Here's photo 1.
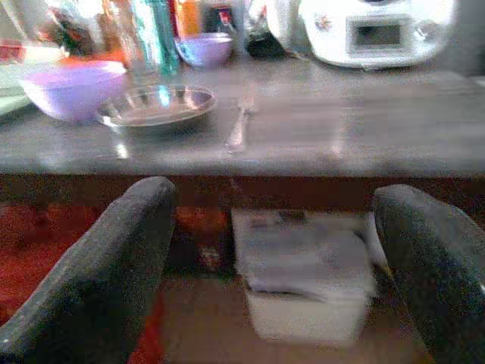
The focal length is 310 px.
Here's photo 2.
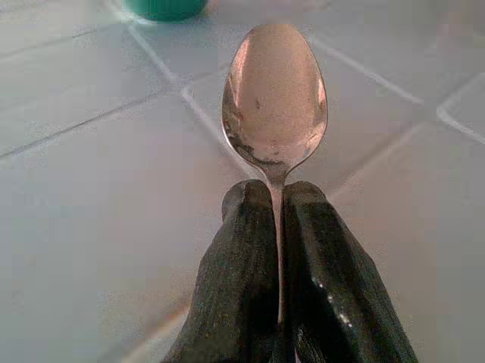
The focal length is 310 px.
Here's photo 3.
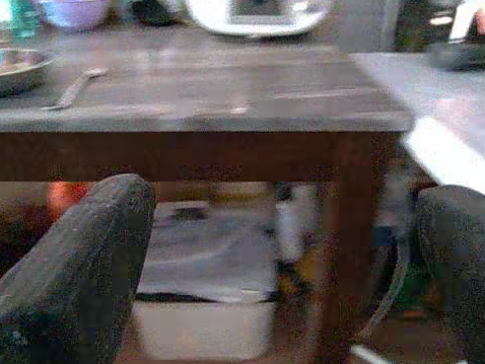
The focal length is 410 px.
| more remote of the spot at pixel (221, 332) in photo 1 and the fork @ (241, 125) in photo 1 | spot at pixel (221, 332) in photo 1 |
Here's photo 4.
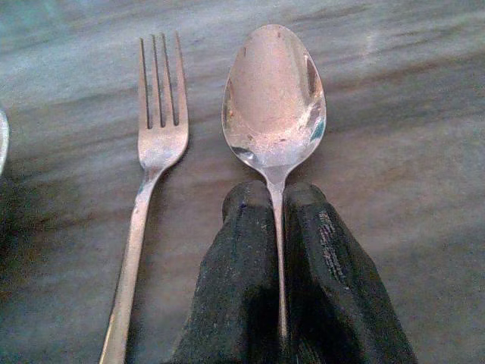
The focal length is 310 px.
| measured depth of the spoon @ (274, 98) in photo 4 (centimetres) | 12.5 |
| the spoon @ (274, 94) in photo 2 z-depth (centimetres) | 11.6 |
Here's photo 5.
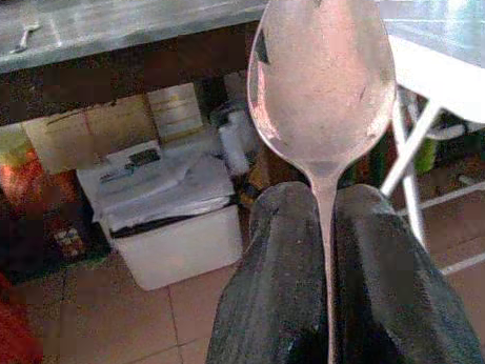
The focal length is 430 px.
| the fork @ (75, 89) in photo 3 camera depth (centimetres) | 47.0 |
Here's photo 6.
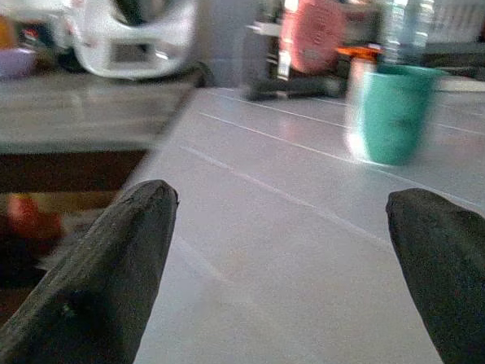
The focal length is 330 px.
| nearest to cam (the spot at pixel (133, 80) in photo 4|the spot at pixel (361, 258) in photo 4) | spot at pixel (361, 258) in photo 4 |
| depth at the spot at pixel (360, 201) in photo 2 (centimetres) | 12.3 |
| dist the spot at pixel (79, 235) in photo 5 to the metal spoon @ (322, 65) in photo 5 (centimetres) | 126.3 |
